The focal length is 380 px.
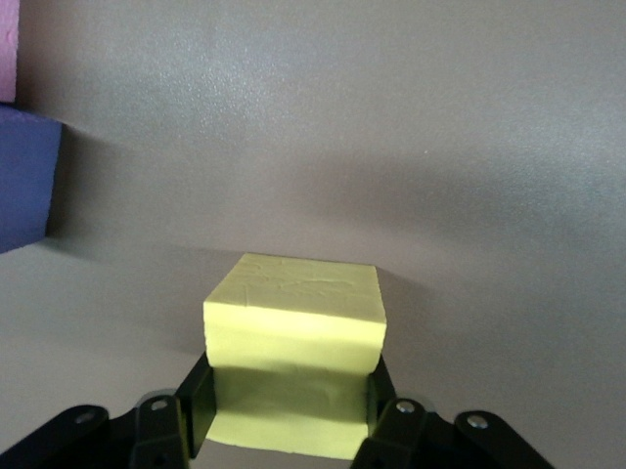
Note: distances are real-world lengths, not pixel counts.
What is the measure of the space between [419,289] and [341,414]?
74 mm

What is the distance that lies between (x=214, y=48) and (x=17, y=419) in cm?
24.5

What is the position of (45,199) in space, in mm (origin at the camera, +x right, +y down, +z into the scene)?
(-134, -19, 186)

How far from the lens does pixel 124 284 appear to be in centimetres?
19.9

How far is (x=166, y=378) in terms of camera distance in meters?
0.212

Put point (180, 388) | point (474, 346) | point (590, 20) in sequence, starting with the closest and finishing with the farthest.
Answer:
1. point (180, 388)
2. point (590, 20)
3. point (474, 346)

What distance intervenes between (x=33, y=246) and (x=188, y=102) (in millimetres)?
115

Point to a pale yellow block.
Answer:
[293,366]

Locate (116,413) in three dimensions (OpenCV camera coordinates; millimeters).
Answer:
(-117, 103, 221)

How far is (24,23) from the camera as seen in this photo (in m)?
0.169

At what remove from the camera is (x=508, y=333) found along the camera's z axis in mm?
188

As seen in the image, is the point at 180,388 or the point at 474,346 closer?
the point at 180,388

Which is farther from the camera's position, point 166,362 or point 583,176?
point 166,362

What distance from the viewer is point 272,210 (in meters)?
0.182

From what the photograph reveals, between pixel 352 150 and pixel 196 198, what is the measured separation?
78 millimetres

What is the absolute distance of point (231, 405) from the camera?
141 millimetres

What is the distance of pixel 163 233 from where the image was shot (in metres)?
0.189

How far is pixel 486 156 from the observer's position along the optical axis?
168 millimetres
